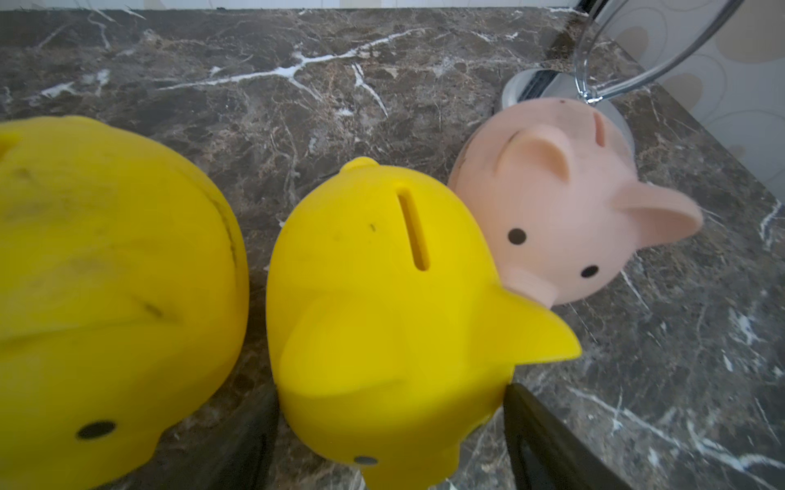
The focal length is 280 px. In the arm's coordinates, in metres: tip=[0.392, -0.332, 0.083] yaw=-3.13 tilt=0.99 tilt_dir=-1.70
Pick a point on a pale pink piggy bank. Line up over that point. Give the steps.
Pale pink piggy bank: pixel (543, 179)
Going straight down, the gripper lands at: (389, 399)
Gap right in the picture ~ 0.063 m
Gap up in the picture ~ 0.079 m
Picture right, in the arm's axes = (cos(yaw), sin(yaw)) = (cos(-3.13), sin(-3.13)) = (-1.000, -0.012)
Picture up, in the arm's axes = (-sin(yaw), cos(yaw)) = (0.012, -1.000)
Move = gap right * picture right + gap up * picture up = 0.063 * (-1.000, -0.012) + 0.079 * (0.012, -1.000) = (-0.062, -0.080) m
Goal = tip + move = (0.392, -0.332) + (-0.062, -0.080) = (0.330, -0.412) m
Length of the move = sqrt((-0.062)**2 + (-0.080)**2) = 0.101 m
Lined up already (within 0.02 m)? 0.101 >= 0.02, so no
